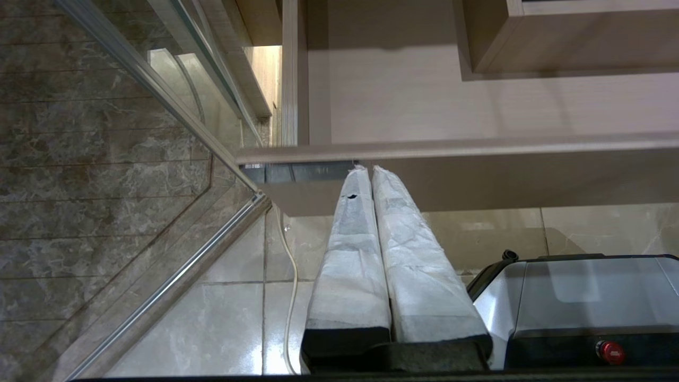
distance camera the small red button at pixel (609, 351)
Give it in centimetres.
approx. 45.4 cm
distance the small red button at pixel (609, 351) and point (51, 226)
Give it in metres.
approx. 1.022 m
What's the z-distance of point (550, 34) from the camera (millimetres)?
approx. 428 mm
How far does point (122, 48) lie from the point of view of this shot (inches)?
approx. 11.3 in
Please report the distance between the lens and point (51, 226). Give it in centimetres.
approx. 74.2 cm
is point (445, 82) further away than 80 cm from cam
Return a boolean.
false
